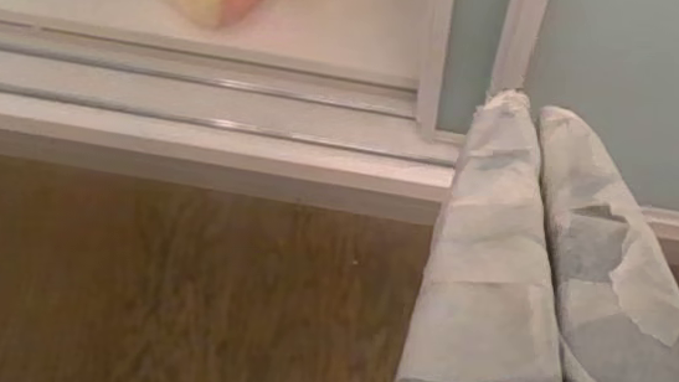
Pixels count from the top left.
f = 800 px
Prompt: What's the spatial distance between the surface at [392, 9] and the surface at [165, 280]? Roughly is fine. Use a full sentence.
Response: Going straight from the surface at [392, 9] to the surface at [165, 280] covers 34 cm.

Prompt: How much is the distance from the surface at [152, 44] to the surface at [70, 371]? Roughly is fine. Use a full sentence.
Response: A string stretched from the surface at [152, 44] to the surface at [70, 371] would measure 31 cm.

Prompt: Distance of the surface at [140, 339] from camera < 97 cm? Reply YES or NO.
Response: YES.

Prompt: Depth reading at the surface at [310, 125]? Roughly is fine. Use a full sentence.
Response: The depth of the surface at [310, 125] is 75 cm.

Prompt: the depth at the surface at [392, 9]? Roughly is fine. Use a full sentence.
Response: Relative to the camera, the surface at [392, 9] sits at a depth of 79 cm.

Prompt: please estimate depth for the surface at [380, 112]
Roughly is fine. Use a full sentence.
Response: From where the picture was taken, the surface at [380, 112] is about 75 cm away.

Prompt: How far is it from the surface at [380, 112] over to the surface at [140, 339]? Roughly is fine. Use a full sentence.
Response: Going straight from the surface at [380, 112] to the surface at [140, 339] covers 30 cm.

